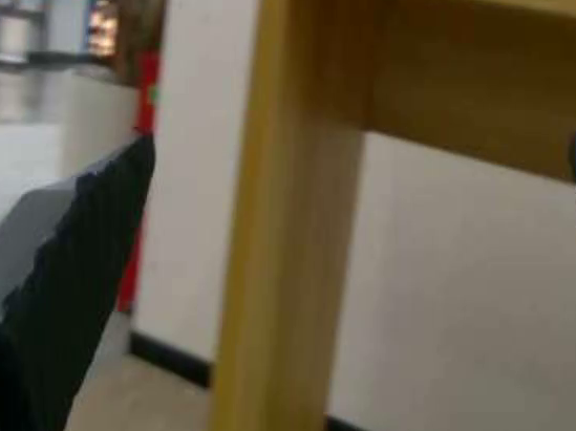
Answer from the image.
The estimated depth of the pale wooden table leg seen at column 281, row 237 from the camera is 56.7 cm.
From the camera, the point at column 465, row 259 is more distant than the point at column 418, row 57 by 29.3 cm.
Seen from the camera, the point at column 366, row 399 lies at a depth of 113.2 cm.
